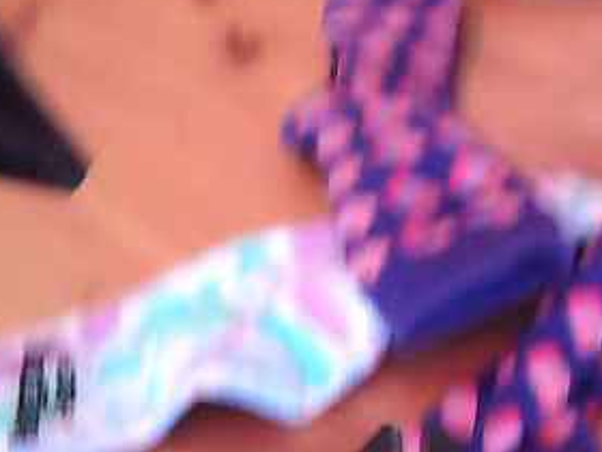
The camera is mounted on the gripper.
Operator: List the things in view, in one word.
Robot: Socks
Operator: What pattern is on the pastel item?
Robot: Tie-dye style patches
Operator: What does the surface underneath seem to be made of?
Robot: It seems to be made of wood.
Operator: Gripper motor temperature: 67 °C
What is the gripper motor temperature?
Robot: 67 °C
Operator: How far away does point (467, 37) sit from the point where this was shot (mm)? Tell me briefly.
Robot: Roughly 544 millimetres.
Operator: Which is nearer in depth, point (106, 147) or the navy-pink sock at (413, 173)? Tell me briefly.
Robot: The navy-pink sock at (413, 173) is in front.
